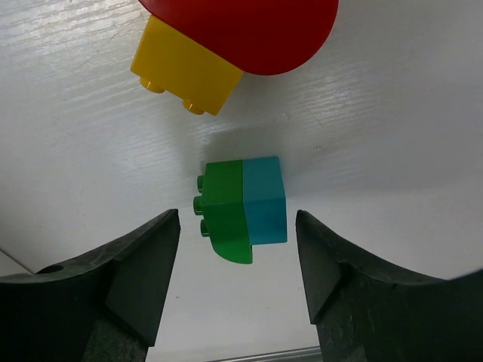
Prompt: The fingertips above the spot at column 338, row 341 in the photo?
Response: yes

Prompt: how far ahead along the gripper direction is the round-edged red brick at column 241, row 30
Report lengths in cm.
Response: 0.8cm

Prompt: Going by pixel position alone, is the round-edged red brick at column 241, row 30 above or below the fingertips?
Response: above

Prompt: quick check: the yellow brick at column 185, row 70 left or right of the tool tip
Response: left

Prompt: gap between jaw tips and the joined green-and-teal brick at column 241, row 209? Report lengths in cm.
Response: 1.7cm

